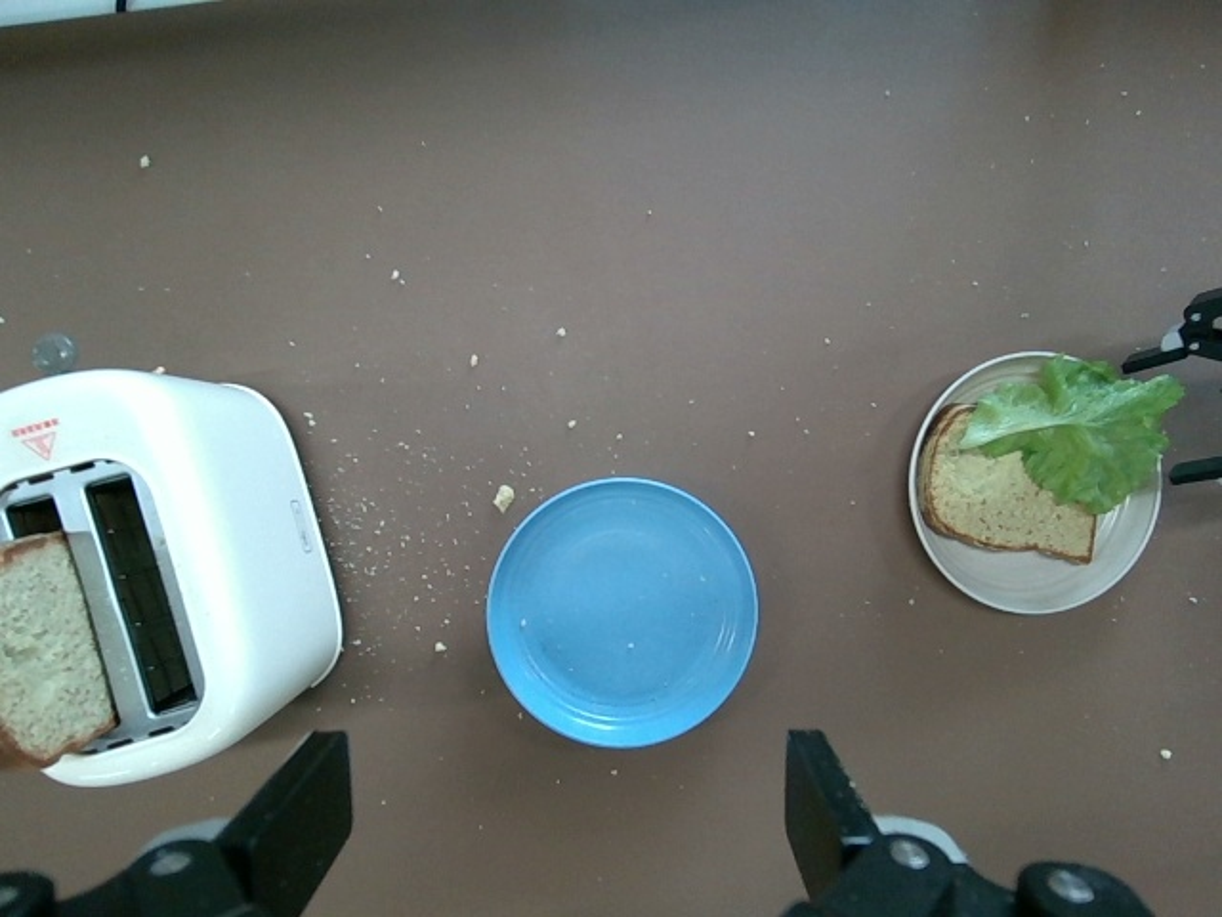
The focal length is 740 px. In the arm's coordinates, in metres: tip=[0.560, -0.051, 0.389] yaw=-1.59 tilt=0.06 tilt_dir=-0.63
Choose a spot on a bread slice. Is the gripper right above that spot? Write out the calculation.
Bread slice: at (58, 707)
Spot straight below the gripper: (586, 531)
Error right in the picture ≈ -0.258 m
Error up in the picture ≈ -0.058 m
Picture right, in the arm's axes = (cos(yaw), sin(yaw)) = (cos(-1.59), sin(-1.59)) = (-0.019, -1.000)
Picture up, in the arm's axes = (-sin(yaw), cos(yaw)) = (1.000, -0.019)
Move = error right × picture right + error up × picture up = -0.258 × (-0.019, -1.000) + (-0.058) × (1.000, -0.019) = (-0.053, 0.259) m
Goal = tip + move = (0.560, -0.051) + (-0.053, 0.259) = (0.507, 0.208) m
Length of the move = √((-0.053)² + 0.259²) = 0.264 m
Lined up (within 0.02 m)? 0.264 ≥ 0.02, so no
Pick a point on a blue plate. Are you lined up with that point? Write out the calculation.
Blue plate: at (621, 593)
Spot straight below the gripper: (586, 531)
Error right in the picture ≈ 0.025 m
Error up in the picture ≈ -0.048 m
Picture right, in the arm's axes = (cos(yaw), sin(yaw)) = (cos(-1.59), sin(-1.59)) = (-0.019, -1.000)
Picture up, in the arm's axes = (-sin(yaw), cos(yaw)) = (1.000, -0.019)
Move = error right × picture right + error up × picture up = 0.025 × (-0.019, -1.000) + (-0.048) × (1.000, -0.019) = (-0.048, -0.024) m
Goal = tip + move = (0.560, -0.051) + (-0.048, -0.024) = (0.512, -0.075) m
Length of the move = √((-0.048)² + (-0.024)²) = 0.054 m
Lined up (within 0.02 m)? 0.054 ≥ 0.02, so no
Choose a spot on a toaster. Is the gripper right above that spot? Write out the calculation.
Toaster: at (167, 476)
Spot straight below the gripper: (586, 531)
Error right in the picture ≈ -0.220 m
Error up in the picture ≈ 0.053 m
Picture right, in the arm's axes = (cos(yaw), sin(yaw)) = (cos(-1.59), sin(-1.59)) = (-0.019, -1.000)
Picture up, in the arm's axes = (-sin(yaw), cos(yaw)) = (1.000, -0.019)
Move = error right × picture right + error up × picture up = -0.220 × (-0.019, -1.000) + 0.053 × (1.000, -0.019) = (0.057, 0.219) m
Goal = tip + move = (0.560, -0.051) + (0.057, 0.219) = (0.617, 0.168) m
Length of the move = √(0.057² + 0.219²) = 0.226 m
Lined up (within 0.02 m)? 0.226 ≥ 0.02, so no
